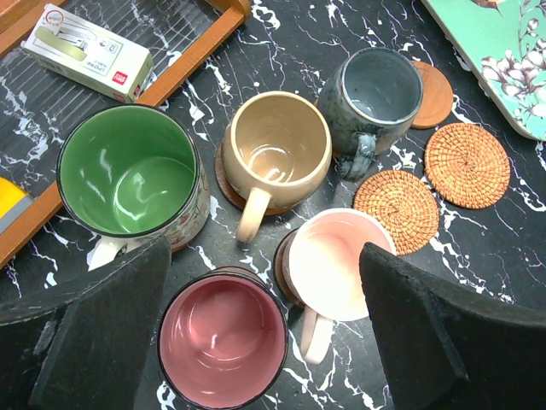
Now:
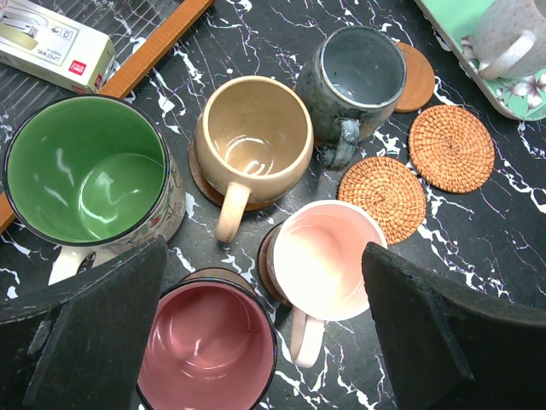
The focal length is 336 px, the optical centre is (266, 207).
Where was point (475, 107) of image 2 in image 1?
[493, 126]
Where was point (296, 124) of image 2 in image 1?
[316, 136]
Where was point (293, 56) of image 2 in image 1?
[317, 72]
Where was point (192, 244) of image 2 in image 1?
[214, 244]
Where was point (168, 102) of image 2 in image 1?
[198, 111]
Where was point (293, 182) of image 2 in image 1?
[311, 190]
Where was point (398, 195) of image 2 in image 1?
[412, 207]
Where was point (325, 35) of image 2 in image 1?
[348, 53]
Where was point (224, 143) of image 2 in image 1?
[248, 151]
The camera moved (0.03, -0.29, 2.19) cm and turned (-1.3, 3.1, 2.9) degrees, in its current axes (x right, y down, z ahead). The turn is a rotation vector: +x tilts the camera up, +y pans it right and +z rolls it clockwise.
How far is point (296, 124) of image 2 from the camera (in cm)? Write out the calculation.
In image 1: (316, 136)
Lens distortion: small
Corrected for the turn = (316, 136) rotated by (1.3, -3.1, -2.9) degrees = (294, 126)
Disparity in x = 294 - 296 = -2 px, too small to triangulate
Depth ≈ 27.9 cm
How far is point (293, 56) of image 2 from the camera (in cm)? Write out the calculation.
In image 1: (317, 72)
Lens distortion: small
Corrected for the turn = (317, 72) rotated by (1.3, -3.1, -2.9) degrees = (292, 62)
Disparity in y = 62 - 56 = 6 px, too small to triangulate
Depth ≈ 38.5 cm
